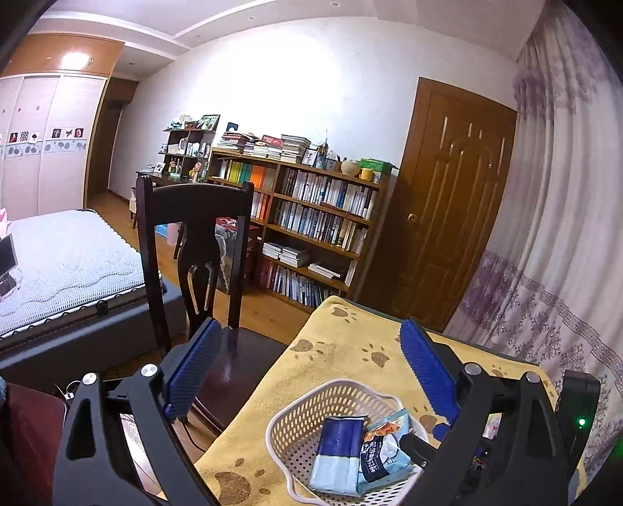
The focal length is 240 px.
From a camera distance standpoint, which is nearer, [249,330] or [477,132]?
[249,330]

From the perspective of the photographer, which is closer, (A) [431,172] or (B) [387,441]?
(B) [387,441]

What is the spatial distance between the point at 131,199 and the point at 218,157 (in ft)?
6.226

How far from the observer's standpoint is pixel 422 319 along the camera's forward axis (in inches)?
69.14

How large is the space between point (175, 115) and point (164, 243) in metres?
1.867

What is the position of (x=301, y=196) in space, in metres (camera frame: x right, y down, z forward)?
(-0.063, -0.453, 1.830)

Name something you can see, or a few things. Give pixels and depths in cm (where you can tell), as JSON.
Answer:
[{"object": "bed", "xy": [65, 265]}, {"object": "dark wooden chair", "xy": [194, 217], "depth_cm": 60.0}, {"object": "dark-and-light blue packet", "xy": [338, 447], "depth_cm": 21.8}, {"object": "pale blue snack bag", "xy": [384, 451], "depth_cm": 19.3}, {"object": "white perforated basket", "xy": [295, 428], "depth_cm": 23.7}]

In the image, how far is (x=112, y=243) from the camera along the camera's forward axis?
1226mm

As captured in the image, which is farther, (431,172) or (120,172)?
(120,172)

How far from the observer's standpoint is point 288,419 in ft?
0.737

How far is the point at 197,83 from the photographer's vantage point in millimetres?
2349

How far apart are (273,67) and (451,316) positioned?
2870mm

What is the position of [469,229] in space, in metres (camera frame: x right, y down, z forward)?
(1.196, -0.191, 1.501)

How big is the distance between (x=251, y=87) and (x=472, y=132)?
7.055 feet

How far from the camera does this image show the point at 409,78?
1433mm

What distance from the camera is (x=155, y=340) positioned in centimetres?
103.1

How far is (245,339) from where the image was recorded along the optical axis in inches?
32.57

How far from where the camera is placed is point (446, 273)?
1.629 m
